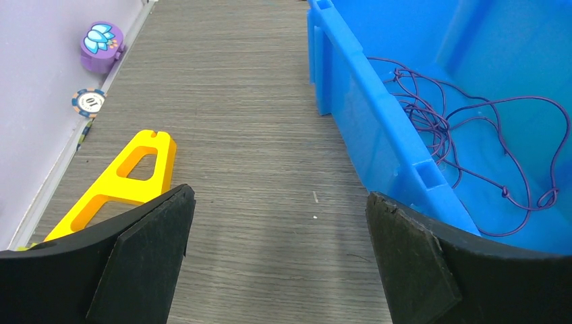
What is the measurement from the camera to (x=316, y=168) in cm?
25.7

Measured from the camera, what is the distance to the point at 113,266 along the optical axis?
0.259 feet

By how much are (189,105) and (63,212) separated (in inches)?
6.00

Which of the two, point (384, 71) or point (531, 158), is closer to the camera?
point (531, 158)

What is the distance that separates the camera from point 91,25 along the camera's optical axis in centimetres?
37.0

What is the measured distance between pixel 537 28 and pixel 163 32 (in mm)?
390

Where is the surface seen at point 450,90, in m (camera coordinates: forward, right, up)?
(0.280, 0.159, 0.070)

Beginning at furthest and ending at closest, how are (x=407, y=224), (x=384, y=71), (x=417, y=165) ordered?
1. (x=384, y=71)
2. (x=417, y=165)
3. (x=407, y=224)

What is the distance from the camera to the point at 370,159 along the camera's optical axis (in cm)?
20.0

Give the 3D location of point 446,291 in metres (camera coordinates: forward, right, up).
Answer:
(0.076, 0.042, -0.034)

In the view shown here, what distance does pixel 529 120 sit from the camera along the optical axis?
227 millimetres

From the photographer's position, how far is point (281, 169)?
25.9 cm

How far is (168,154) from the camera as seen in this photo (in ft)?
0.861

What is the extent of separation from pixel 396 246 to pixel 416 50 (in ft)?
0.781

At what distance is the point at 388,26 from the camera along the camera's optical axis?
25.0 cm

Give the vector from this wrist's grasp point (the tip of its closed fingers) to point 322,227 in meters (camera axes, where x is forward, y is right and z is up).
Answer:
(0.080, 0.032, -0.033)

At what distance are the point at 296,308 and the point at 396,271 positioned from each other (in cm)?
11.5

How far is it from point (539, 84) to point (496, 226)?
109 millimetres

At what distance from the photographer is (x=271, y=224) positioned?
23.5 cm

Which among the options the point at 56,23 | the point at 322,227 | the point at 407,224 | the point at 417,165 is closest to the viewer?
the point at 407,224

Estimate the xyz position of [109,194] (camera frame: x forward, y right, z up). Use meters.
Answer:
(0.245, -0.149, -0.027)

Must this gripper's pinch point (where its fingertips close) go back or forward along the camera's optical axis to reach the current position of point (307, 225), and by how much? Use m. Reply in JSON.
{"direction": "forward", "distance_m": 0.082}

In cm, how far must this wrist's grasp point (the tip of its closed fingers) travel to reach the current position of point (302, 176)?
10.6

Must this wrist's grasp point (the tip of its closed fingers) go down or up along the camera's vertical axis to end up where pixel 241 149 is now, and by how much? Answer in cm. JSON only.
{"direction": "up", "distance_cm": 3.1}

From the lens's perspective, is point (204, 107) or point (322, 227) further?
point (204, 107)

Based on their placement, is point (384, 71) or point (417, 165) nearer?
point (417, 165)

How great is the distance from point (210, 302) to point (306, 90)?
8.45 inches
